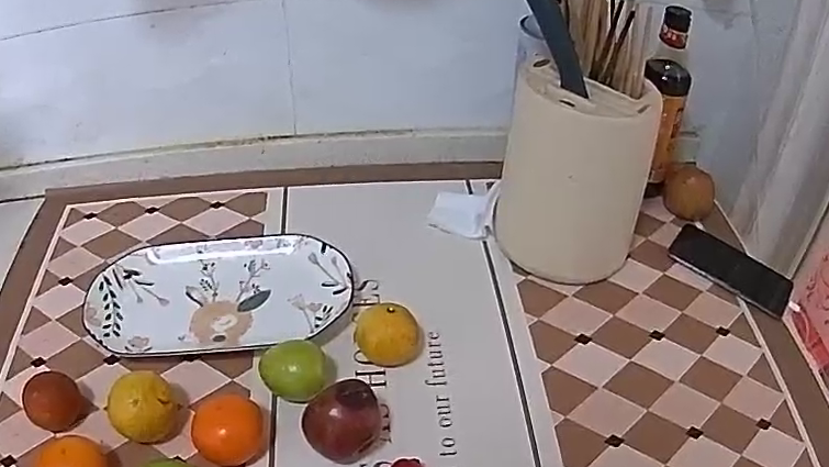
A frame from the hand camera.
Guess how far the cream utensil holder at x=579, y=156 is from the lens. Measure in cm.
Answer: It's roughly 57.9 centimeters from the lens.
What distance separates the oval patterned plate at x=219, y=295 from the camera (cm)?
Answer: 69.6 centimeters.
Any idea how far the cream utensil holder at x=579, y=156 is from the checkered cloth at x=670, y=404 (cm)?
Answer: They're about 24.7 centimeters apart.
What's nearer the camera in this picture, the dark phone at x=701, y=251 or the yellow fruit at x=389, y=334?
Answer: The yellow fruit is closest.
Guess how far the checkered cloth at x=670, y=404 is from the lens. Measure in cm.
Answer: About 57.6 centimeters.
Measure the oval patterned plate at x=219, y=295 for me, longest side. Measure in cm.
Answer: Roughly 27.9 centimeters.
